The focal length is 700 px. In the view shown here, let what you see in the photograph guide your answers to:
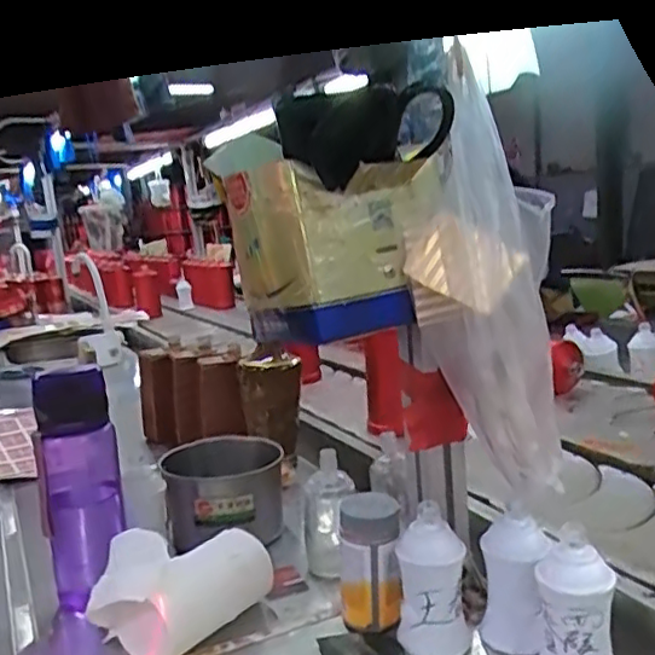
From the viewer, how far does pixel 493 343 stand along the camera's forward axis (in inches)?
20.56

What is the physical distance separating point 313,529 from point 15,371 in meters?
1.258

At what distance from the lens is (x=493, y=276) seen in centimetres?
52.1

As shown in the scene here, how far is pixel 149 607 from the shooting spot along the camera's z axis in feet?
1.846

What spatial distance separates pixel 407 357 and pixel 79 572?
37.7 centimetres

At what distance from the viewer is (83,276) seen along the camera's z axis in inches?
98.06

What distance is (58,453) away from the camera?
2.170 ft

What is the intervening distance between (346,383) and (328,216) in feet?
2.804

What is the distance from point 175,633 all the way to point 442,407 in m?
0.303

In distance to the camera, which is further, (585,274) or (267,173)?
(585,274)

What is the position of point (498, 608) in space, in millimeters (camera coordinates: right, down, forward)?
(140, 230, 572)

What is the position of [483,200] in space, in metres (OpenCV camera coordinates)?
(0.118, -0.096, 0.527)

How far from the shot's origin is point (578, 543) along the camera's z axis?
512 millimetres

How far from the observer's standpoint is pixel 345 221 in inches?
20.04

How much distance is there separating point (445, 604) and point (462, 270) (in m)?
0.267

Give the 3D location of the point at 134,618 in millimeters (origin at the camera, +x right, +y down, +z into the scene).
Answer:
(-162, 244, 586)

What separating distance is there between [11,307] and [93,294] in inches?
14.24

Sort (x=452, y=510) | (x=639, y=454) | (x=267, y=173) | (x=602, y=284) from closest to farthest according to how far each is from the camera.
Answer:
(x=267, y=173)
(x=452, y=510)
(x=639, y=454)
(x=602, y=284)

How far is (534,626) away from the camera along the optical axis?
21.78 inches

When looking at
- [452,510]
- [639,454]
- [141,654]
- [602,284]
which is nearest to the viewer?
[141,654]

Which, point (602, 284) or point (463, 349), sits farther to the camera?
point (602, 284)

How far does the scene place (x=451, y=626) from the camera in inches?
22.02

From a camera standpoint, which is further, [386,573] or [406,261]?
[386,573]
